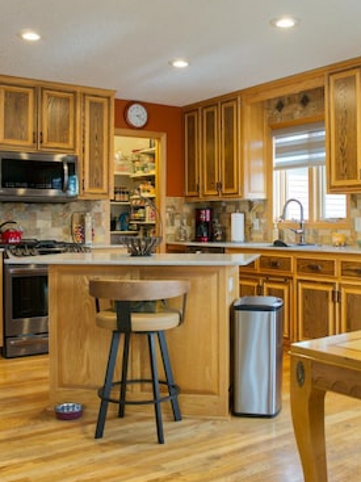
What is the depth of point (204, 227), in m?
6.39
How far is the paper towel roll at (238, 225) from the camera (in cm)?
609.0
